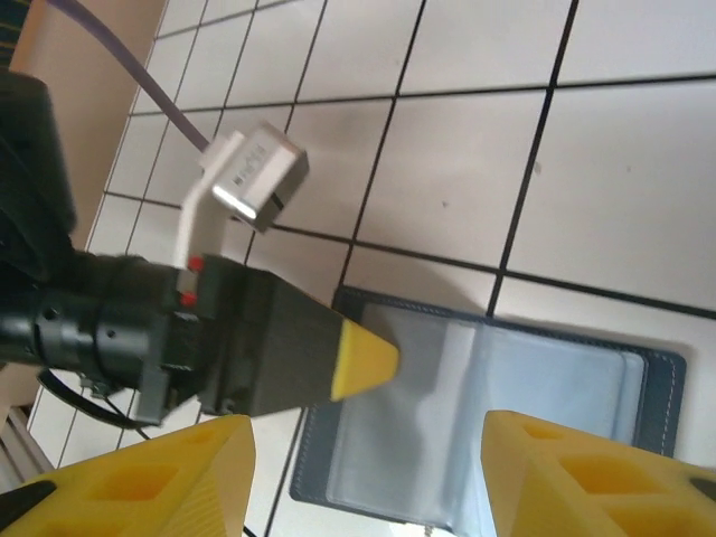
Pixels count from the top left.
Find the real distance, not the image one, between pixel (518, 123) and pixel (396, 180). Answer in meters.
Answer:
0.077m
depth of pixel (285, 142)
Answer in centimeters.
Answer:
19.1cm
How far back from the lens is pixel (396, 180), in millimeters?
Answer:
274mm
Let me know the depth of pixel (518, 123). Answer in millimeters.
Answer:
234mm
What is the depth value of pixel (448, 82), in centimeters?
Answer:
26.7cm
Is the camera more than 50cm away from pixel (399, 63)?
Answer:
No
